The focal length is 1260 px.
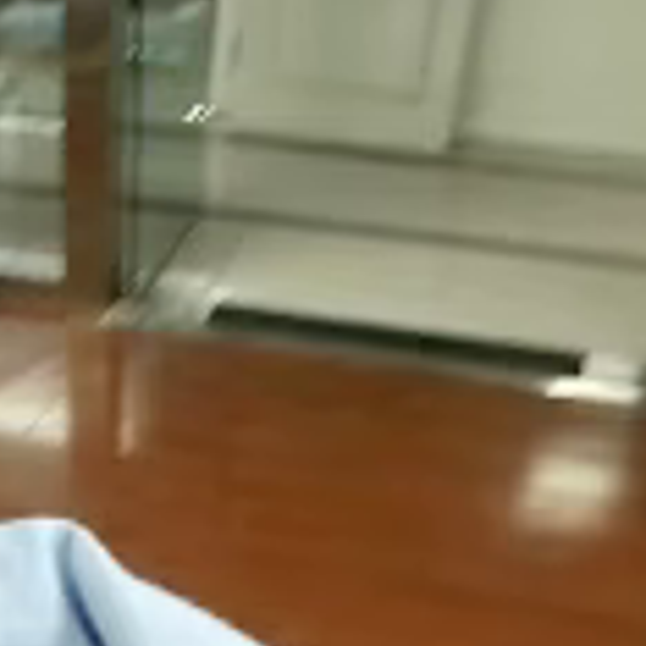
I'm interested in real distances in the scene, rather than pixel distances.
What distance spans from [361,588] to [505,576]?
26.1 centimetres

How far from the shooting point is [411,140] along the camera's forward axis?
374.0cm

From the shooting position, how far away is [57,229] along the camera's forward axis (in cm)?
322.4

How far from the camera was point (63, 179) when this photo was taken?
315.3 centimetres

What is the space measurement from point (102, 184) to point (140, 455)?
896 millimetres

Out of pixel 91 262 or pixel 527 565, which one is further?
pixel 91 262

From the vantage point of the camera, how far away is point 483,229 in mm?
3597

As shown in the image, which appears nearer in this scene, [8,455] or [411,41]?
[8,455]

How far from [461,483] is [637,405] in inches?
21.74

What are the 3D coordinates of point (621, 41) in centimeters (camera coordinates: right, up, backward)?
(75.3, 71.1, -351.1)

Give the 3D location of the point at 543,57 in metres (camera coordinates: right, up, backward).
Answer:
(0.576, 0.695, -3.601)

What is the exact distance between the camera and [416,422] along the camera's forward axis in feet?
8.88

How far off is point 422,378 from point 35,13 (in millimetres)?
1238

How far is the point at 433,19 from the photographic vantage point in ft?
11.85

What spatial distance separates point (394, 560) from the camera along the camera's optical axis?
2238 millimetres

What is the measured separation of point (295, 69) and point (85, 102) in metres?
0.75

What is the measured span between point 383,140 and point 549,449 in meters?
1.36

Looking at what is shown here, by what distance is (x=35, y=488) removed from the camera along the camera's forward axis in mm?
2349

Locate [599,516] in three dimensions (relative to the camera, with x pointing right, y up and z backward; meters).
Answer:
(0.517, -0.366, -2.437)

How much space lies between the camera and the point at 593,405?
285.1cm

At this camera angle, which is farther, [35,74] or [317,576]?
[35,74]
